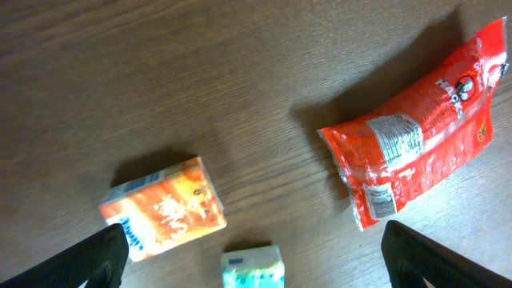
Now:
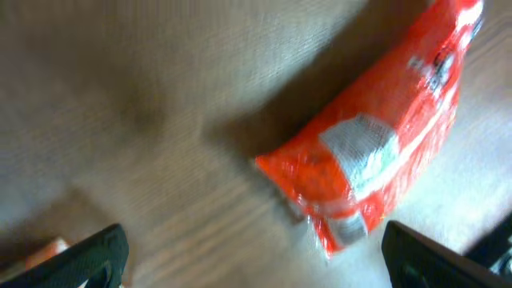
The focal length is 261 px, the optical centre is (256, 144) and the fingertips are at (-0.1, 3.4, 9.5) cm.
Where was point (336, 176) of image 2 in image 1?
[374, 148]
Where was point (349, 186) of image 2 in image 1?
[382, 157]
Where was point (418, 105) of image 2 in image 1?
[440, 111]
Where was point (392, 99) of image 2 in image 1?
[421, 105]
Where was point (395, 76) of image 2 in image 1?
[426, 91]
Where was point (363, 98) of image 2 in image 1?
[401, 104]
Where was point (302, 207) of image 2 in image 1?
[348, 173]
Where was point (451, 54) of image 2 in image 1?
[471, 80]
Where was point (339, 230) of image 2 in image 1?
[373, 197]
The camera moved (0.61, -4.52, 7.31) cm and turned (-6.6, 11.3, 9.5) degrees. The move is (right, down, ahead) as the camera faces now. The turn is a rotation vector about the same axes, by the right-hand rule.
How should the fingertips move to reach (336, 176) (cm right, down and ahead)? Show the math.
Same point in image 1: (374, 148)
Lens distortion: small
With the camera's turn undone = (374, 148) rotated by (6.6, -11.3, -9.5) degrees = (314, 104)
Disparity in y = 104 - 176 = -72 px
Pixels from centre = 104 - 144 = -40 px
Depth = (focal length * move down - pixels from centre * move ahead) / disparity = (261 * (-4.52) - (-40) * 7.31) / (-72) = (-1179.72 - (-292.4)) / (-72) = -887.32 / (-72) = 12.3 cm
Right of the camera = (x - centre x) * depth / focal length = (336 - 256) * 12.3 / 261 = 3.8 cm
Down from the camera = (y - centre y) * depth / focal length = (176 - 144) * 12.3 / 261 = 1.5 cm
Offset = (right, down, depth) - fingertips = (3.8, 1.5, 12.3) - (-0.1, 3.4, 9.5) = (3.9, -1.9, 2.8) cm
If I closed now, would that point be between the fingertips? no
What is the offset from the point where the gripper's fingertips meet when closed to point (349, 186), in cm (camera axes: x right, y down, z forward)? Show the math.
Same point in image 1: (382, 157)
Lens distortion: small
With the camera's turn undone = (382, 157) rotated by (6.6, -11.3, -9.5) degrees = (322, 112)
Disparity in y = 112 - 186 = -74 px
Pixels from centre = 112 - 144 = -32 px
Depth = (focal length * move down - pixels from centre * move ahead) / disparity = (261 * (-4.52) - (-32) * 7.31) / (-74) = (-1179.72 - (-233.92)) / (-74) = -945.8 / (-74) = 12.8 cm
Right of the camera = (x - centre x) * depth / focal length = (349 - 256) * 12.8 / 261 = 4.6 cm
Down from the camera = (y - centre y) * depth / focal length = (186 - 144) * 12.8 / 261 = 2.1 cm
Offset = (right, down, depth) - fingertips = (4.6, 2.1, 12.8) - (-0.1, 3.4, 9.5) = (4.7, -1.3, 3.3) cm
If I closed now, would that point be between the fingertips? no
